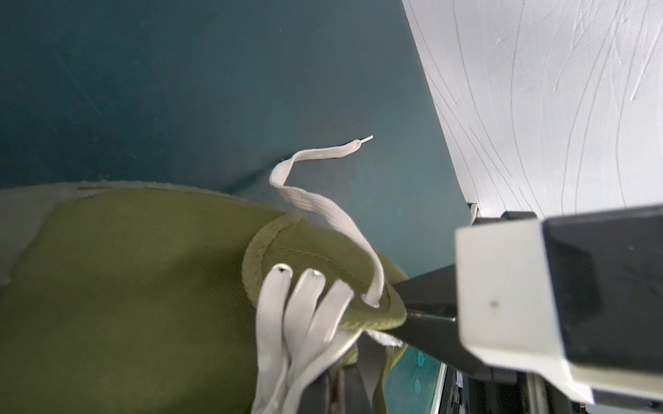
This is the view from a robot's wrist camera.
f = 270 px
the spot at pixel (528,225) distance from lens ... 8.2 cm.
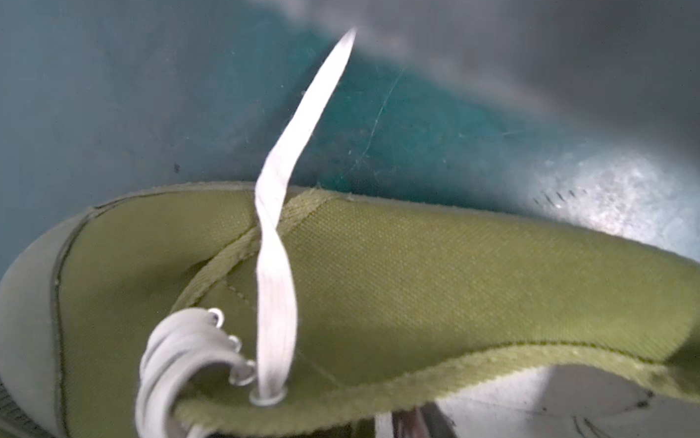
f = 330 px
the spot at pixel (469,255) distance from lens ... 8.6 cm.
